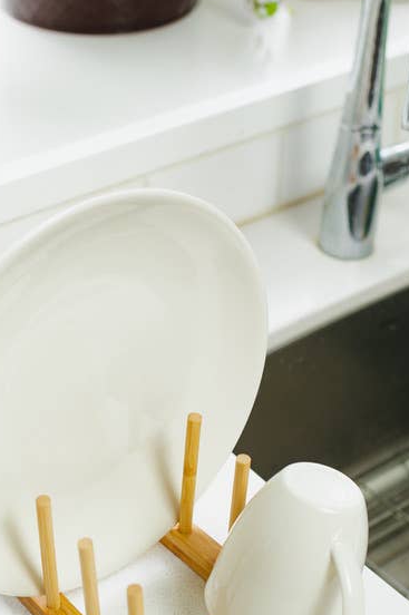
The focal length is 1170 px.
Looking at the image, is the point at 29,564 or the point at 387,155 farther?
the point at 387,155

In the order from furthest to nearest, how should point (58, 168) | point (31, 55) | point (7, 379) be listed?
1. point (31, 55)
2. point (58, 168)
3. point (7, 379)

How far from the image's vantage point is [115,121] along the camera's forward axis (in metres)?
1.12

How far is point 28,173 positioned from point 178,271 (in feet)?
1.11

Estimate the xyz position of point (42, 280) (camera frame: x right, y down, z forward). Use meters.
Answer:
(-0.09, -0.02, 0.65)

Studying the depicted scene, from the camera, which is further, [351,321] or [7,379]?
[351,321]

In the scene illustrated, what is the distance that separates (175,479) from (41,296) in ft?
0.66

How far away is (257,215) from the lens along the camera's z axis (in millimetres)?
1238

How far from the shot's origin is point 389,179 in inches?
45.3

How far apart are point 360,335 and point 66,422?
0.52 m

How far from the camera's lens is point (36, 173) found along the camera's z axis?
103cm

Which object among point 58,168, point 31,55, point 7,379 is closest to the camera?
point 7,379

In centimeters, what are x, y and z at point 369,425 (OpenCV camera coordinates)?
(18, 13, 126)

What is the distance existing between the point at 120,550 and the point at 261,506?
0.14m

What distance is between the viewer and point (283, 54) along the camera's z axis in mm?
1262

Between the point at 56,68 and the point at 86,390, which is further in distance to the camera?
the point at 56,68

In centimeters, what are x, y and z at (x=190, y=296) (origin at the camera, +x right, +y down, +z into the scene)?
(-1, -1, 75)

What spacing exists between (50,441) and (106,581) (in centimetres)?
15

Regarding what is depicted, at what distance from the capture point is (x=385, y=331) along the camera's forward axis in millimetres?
1203

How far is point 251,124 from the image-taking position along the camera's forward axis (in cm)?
117

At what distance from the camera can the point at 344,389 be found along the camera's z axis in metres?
1.20

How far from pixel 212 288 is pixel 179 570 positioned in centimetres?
21

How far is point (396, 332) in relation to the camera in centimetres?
122
